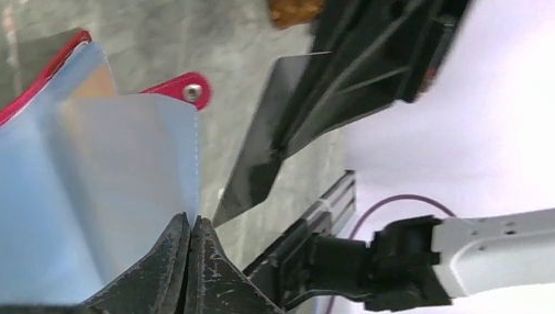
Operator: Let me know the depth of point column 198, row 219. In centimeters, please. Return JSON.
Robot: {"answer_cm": 13.8}
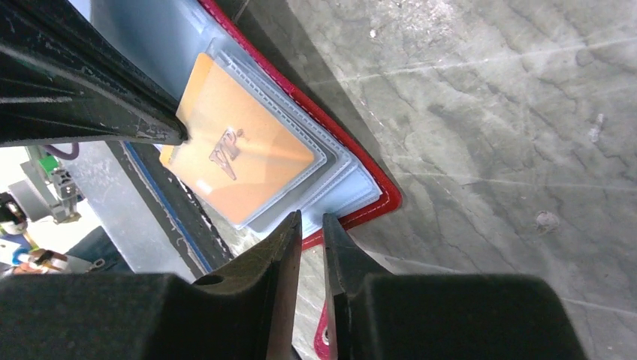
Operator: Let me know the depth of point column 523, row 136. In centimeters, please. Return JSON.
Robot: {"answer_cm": 8.7}
